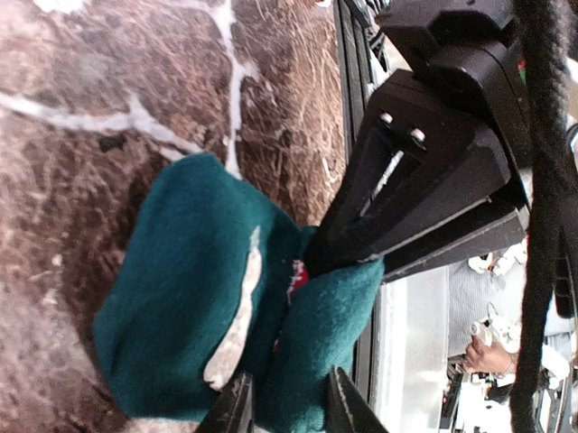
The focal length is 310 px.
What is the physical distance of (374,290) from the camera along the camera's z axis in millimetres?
101

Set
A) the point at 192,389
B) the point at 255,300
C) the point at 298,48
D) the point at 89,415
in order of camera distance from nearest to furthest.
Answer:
the point at 89,415 → the point at 192,389 → the point at 255,300 → the point at 298,48

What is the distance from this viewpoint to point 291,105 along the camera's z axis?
0.147 m

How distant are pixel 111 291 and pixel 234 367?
4.3 cm

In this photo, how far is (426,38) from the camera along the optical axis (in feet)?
0.232

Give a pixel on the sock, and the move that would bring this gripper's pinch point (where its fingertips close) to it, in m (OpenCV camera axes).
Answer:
(185, 299), offset (-0.027, -0.031, -0.015)

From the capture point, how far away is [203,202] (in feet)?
0.272

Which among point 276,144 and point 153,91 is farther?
point 276,144

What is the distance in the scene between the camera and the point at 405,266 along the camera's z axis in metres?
0.103

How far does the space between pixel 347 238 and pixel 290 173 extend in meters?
0.048

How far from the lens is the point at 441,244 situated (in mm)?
93

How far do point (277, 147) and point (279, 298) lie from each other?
6.5 cm

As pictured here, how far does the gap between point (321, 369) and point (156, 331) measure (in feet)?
0.163

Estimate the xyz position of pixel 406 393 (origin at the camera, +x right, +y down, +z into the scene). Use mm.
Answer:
(126, 177, 260)

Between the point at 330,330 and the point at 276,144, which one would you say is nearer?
the point at 330,330

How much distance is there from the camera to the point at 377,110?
0.355ft

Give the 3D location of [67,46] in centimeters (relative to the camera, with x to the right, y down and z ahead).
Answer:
(-5.7, -4.5, 6.0)

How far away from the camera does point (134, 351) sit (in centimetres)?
6.5
